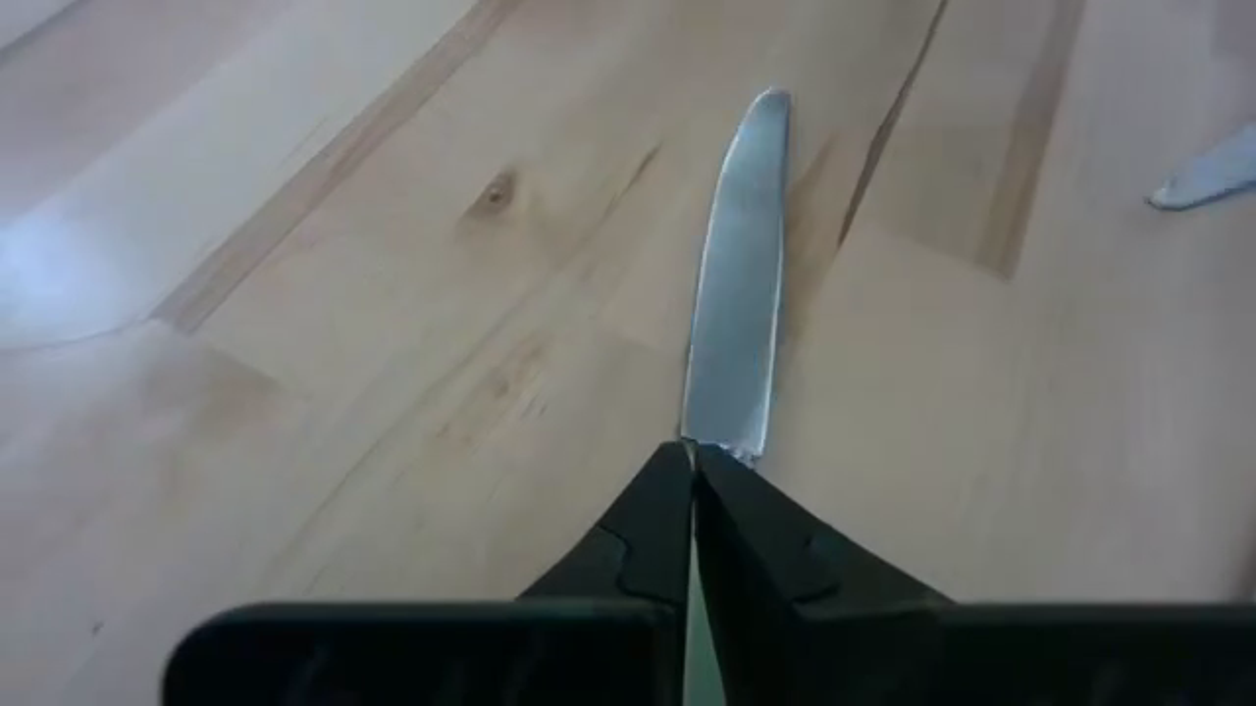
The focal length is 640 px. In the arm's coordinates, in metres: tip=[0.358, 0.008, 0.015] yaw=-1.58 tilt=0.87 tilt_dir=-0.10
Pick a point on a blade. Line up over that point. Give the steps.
Blade: at (738, 275)
Spot straight below the gripper: (671, 508)
Gap right in the image: about 0.017 m
Gap up in the image: about 0.057 m
Image right, in the arm's axes = (cos(yaw), sin(yaw)) = (cos(-1.58), sin(-1.58)) = (-0.009, -1.000)
Image up, in the arm's axes = (-sin(yaw), cos(yaw)) = (1.000, -0.009)
Move = gap right * image right + gap up * image up = 0.017 * (-0.009, -1.000) + 0.057 * (1.000, -0.009) = (0.057, -0.018) m
Goal = tip + move = (0.358, 0.008) + (0.057, -0.018) = (0.415, -0.010) m
Length of the move = sqrt(0.057^2 + (-0.018)^2) = 0.060 m
Lined up to begin with (within 0.02 m)? 0.060 >= 0.02, so no
